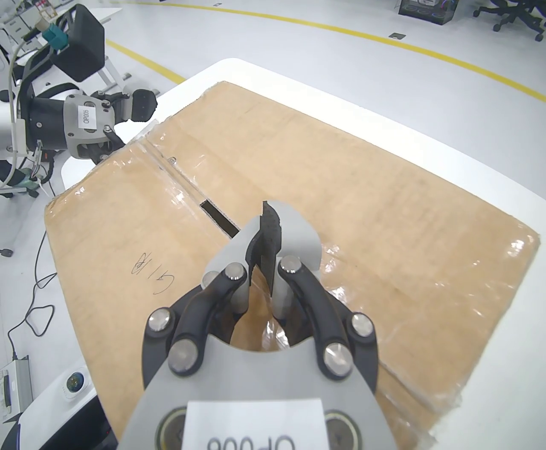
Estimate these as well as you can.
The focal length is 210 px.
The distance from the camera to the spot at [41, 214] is 130.9 centimeters.
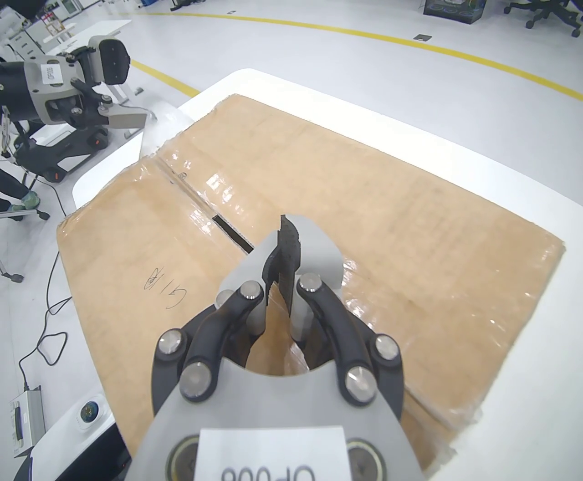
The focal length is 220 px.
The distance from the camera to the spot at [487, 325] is 9.5 centimeters.
